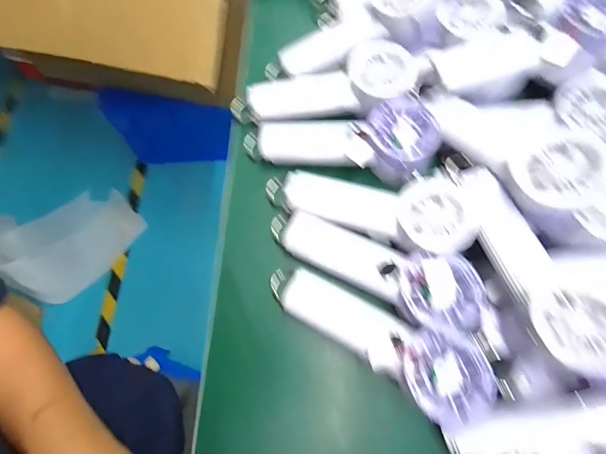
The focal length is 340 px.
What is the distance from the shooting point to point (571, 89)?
0.338 m

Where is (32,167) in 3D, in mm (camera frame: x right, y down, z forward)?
(-1036, -230, 1302)

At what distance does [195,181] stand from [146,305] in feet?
1.388

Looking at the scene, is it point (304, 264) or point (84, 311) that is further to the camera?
point (84, 311)

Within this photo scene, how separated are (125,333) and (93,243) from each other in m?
0.294

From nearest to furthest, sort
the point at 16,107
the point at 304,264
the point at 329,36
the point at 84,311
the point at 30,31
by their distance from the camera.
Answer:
1. the point at 304,264
2. the point at 329,36
3. the point at 30,31
4. the point at 84,311
5. the point at 16,107

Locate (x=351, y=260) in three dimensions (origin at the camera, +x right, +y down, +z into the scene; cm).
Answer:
(4.6, 3.2, 32.5)

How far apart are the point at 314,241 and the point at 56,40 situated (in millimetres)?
667

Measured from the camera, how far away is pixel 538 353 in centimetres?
29.3

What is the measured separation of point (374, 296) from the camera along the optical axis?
313 mm

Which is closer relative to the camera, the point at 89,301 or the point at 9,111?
the point at 89,301

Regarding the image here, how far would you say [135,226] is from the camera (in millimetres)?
1093

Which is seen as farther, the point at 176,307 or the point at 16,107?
the point at 16,107

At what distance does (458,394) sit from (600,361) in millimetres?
96

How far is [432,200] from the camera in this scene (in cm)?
30.7

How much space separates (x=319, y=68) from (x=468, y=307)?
28.7cm

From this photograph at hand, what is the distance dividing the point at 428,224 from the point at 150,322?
964 millimetres

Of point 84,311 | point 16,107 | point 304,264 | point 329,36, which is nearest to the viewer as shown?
point 304,264

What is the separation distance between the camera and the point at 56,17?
1.980ft

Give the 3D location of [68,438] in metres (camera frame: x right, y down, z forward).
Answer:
(-0.175, 0.158, 0.254)

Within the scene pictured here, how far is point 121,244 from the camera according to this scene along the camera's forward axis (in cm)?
106.4

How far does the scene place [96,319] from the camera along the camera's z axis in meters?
1.011

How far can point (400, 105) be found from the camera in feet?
1.117
